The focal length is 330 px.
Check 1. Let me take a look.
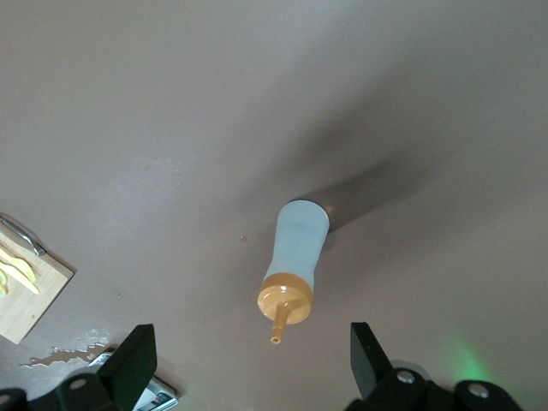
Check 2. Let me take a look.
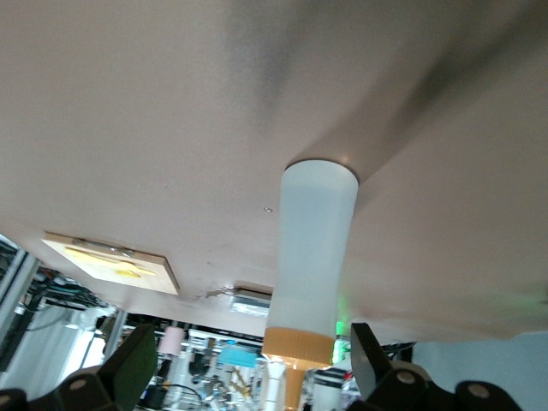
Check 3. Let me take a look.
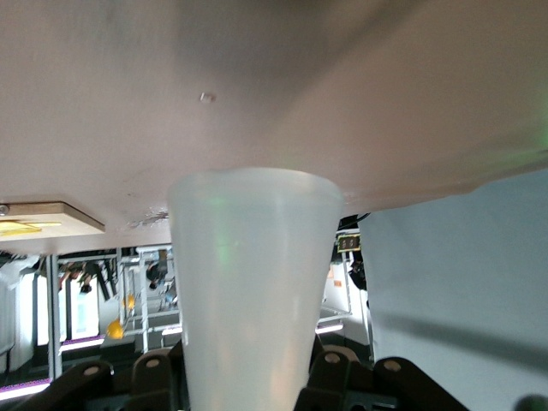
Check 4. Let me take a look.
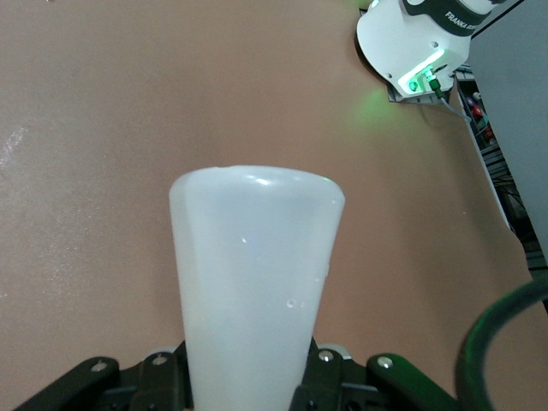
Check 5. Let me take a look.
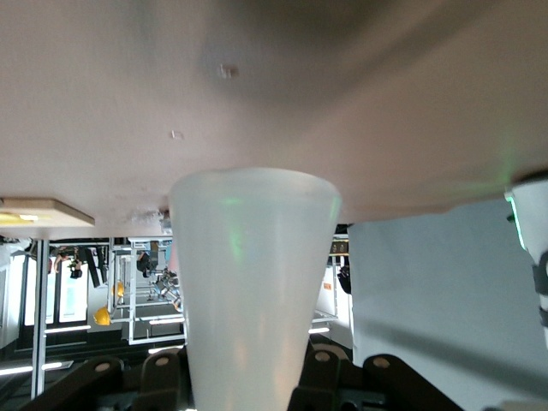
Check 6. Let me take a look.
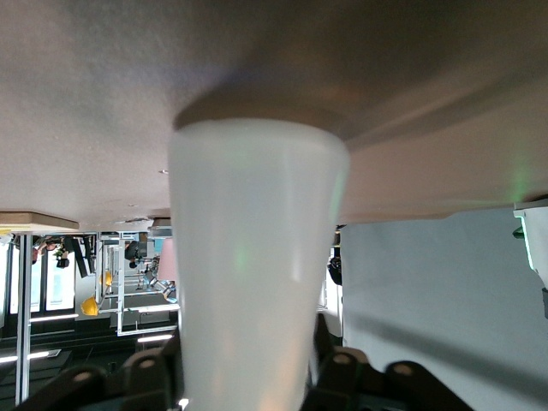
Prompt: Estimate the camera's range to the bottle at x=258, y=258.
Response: About 10.8 centimetres

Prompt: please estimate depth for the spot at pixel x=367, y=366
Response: About 11.2 centimetres

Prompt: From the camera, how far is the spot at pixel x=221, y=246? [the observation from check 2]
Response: About 54.6 centimetres

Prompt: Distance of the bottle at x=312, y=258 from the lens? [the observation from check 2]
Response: About 25.6 centimetres

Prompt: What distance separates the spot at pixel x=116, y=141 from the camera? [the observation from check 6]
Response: About 13.7 centimetres

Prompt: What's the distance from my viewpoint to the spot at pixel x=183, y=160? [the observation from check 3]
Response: About 33.2 centimetres

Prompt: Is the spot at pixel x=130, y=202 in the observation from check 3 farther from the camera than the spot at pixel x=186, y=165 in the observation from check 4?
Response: Yes

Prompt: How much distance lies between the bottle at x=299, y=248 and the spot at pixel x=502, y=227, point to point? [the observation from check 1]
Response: About 25.8 centimetres

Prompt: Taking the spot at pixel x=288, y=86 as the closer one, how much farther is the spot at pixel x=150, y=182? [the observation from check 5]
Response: About 24.0 centimetres

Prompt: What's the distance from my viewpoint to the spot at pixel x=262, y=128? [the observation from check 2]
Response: About 26.0 centimetres

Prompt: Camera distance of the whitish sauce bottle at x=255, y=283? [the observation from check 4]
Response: About 11.9 centimetres

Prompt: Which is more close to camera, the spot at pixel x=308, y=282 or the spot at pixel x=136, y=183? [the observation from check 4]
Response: The spot at pixel x=308, y=282

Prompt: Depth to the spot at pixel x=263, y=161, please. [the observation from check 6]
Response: About 10.3 centimetres

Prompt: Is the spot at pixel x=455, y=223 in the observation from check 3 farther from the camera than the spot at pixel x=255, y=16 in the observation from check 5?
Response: Yes

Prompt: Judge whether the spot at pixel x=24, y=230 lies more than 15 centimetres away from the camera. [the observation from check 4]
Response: Yes

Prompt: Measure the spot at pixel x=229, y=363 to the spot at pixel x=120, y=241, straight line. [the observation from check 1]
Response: About 32.8 centimetres

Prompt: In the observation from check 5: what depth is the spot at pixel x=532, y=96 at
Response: About 19.3 centimetres

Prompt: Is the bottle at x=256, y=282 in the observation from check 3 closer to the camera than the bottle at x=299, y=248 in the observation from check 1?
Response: Yes

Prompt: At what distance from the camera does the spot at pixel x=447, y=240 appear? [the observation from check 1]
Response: About 43.1 centimetres

